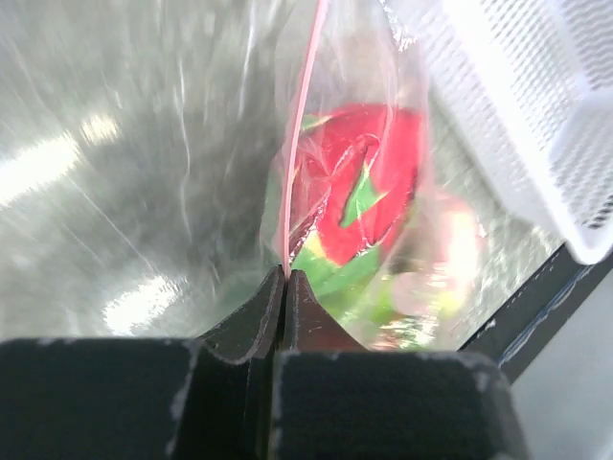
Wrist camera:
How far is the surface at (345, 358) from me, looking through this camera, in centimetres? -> About 3.3 centimetres.
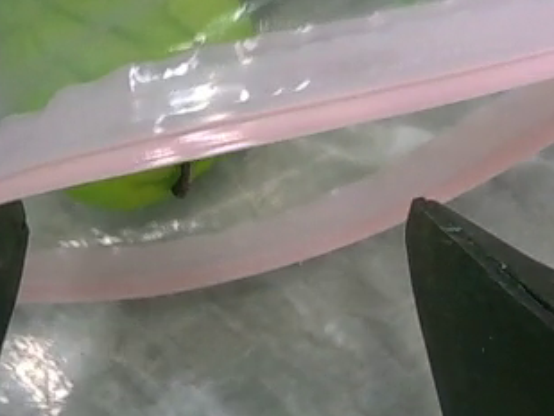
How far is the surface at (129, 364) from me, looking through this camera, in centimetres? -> About 20.7 centimetres.
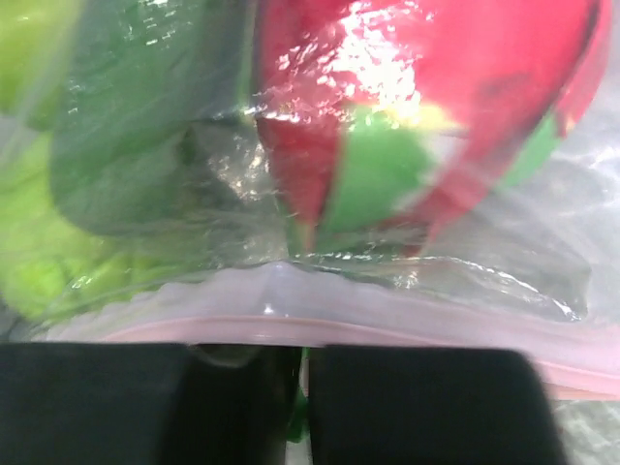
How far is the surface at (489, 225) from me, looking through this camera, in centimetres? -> About 15.2 centimetres.
